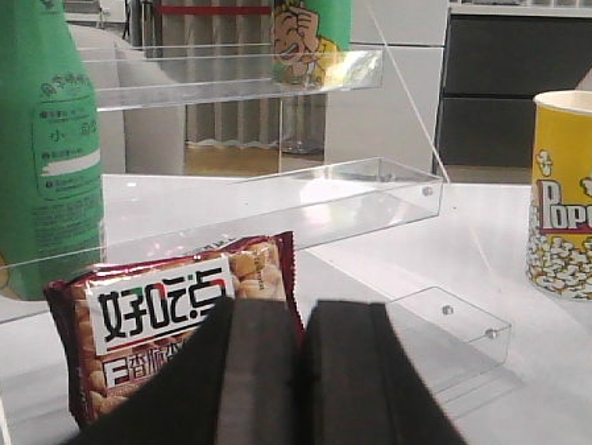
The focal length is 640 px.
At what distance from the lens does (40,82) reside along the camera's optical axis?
322 millimetres

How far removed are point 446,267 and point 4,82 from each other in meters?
0.464

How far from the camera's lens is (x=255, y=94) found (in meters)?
0.474

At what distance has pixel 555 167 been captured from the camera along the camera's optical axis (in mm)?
564

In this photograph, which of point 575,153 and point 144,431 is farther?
point 575,153

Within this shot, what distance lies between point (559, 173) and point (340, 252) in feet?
0.765

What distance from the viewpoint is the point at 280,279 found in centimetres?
38.3

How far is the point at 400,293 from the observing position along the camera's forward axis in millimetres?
600

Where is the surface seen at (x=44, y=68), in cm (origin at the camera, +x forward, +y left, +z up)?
(32.3, 12.6, 7.7)

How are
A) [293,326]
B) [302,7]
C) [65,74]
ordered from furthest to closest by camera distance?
[302,7] > [65,74] > [293,326]

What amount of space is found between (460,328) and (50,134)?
36.4 centimetres

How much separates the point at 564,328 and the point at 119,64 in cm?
41.1

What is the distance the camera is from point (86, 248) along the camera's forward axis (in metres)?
0.356

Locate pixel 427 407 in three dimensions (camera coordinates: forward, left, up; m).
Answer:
(0.086, -0.017, -0.024)

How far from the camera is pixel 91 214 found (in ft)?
1.183

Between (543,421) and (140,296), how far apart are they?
0.910 ft

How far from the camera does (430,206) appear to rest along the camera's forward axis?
1.664 ft

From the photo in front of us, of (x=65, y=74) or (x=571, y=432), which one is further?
(x=571, y=432)

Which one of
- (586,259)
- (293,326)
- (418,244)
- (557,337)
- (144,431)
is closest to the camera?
(144,431)

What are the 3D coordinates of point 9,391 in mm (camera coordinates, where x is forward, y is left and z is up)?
(447, 193, -114)

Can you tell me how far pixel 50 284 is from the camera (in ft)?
1.076

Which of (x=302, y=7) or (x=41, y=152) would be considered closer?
(x=41, y=152)

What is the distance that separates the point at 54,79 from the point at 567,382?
39.8 cm
